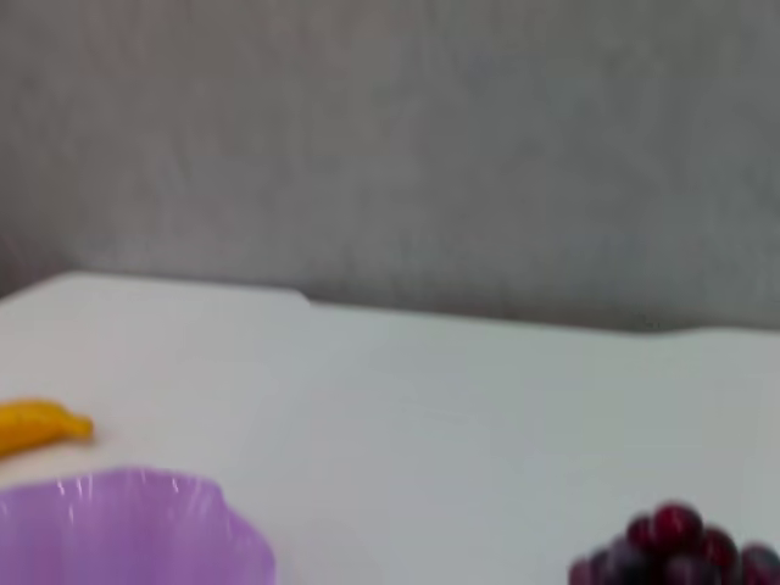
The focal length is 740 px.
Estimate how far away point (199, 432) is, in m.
0.511
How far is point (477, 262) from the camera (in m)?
0.609
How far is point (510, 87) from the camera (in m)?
0.524
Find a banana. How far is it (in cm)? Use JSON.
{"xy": [39, 427], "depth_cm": 51.8}
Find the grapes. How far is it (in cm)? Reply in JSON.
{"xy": [677, 546], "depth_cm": 25.3}
